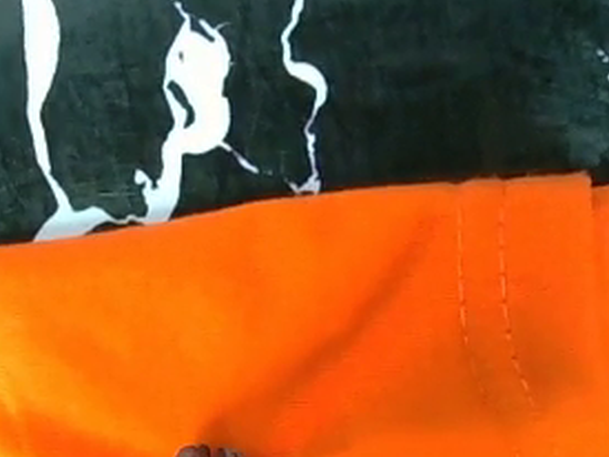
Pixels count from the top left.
1. What's the range from the camera to the surface at (424, 329)?
Estimated at 137 mm.
2. What's the range from the camera to the surface at (229, 427)?
Estimated at 141 mm.
3. What's the range from the camera to the surface at (585, 36)?
Estimated at 140 mm.
4. What's the range from the camera to the surface at (393, 373)?
Estimated at 138 mm.
5. What's the range from the camera to the surface at (105, 242)?
Estimated at 142 mm.
